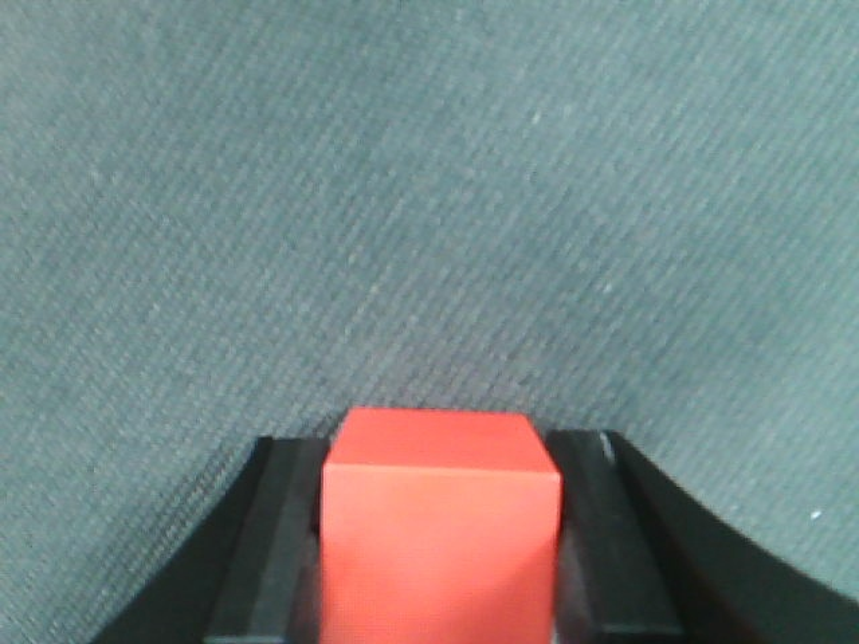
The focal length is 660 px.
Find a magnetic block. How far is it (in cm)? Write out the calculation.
Location: (443, 499)
Endpoints: (321, 525), (557, 525)
Apparent size = 557 - 321 = 236 px
Real size: about 3.4 cm
Depth = focal length * real size / apparent size = 660 * 3.4 / 236 = 9.5 cm
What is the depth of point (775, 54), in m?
0.125
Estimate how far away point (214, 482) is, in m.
0.127
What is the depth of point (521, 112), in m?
0.124
